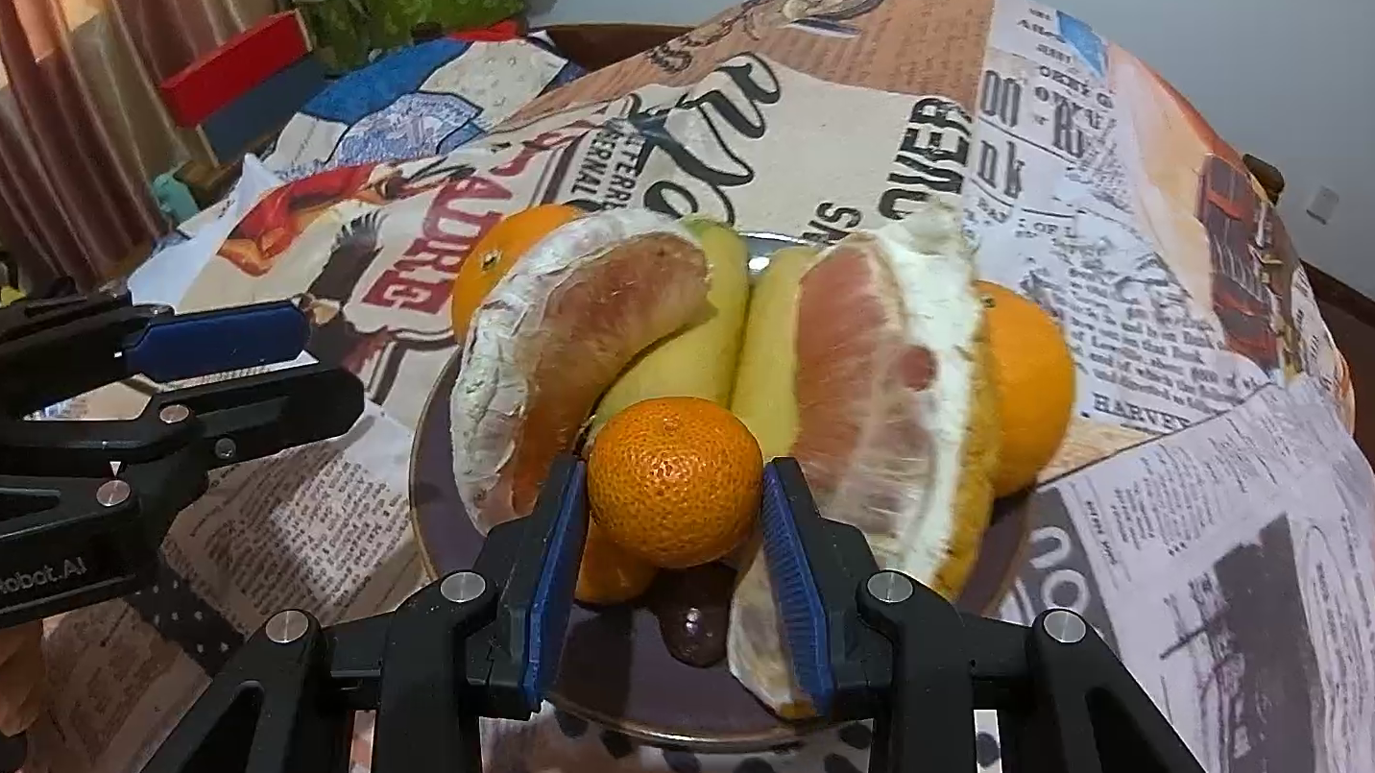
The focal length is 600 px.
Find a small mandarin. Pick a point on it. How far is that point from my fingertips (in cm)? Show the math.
Where the fingertips would meet: pixel (674, 496), depth ≈ 12.9 cm
Small mandarin: pixel (676, 482), depth ≈ 11.1 cm
Ahead = object depth - fingertip depth = 11.1 - 12.9 = -1.8 cm
Right of the fingertips ≈ 0.0 cm
Down from the fingertips ≈ -0.8 cm
Distance = sqrt(ahead^2 + right^2 + down^2) = sqrt((-1.8)^2 + 0.0^2 + (-0.8)^2) = 2.0 cm
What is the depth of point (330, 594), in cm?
15.5
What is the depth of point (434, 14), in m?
1.25
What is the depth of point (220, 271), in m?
0.31
